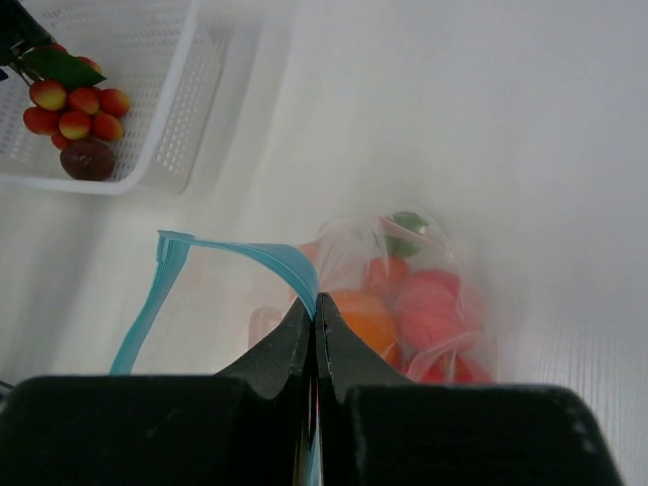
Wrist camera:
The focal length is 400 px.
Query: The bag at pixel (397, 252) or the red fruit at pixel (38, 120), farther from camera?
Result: the red fruit
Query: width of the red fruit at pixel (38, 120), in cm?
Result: about 3.3 cm
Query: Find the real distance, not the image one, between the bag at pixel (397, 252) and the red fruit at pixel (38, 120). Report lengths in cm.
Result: about 49.5 cm
